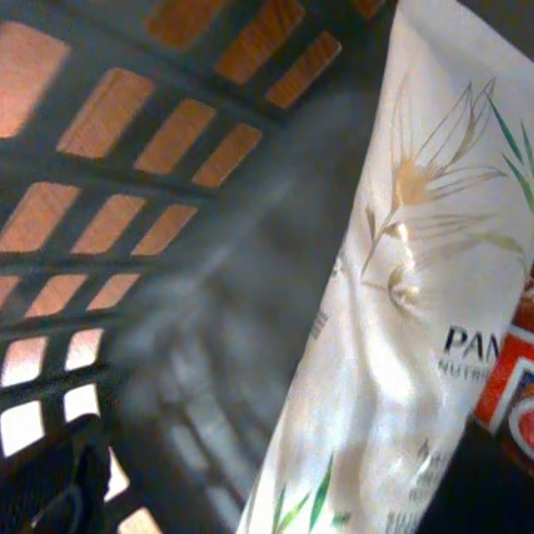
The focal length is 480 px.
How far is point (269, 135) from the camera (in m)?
0.161
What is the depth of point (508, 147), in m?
0.104
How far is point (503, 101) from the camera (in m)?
0.103
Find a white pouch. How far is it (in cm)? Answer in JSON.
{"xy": [484, 125], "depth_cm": 10.2}
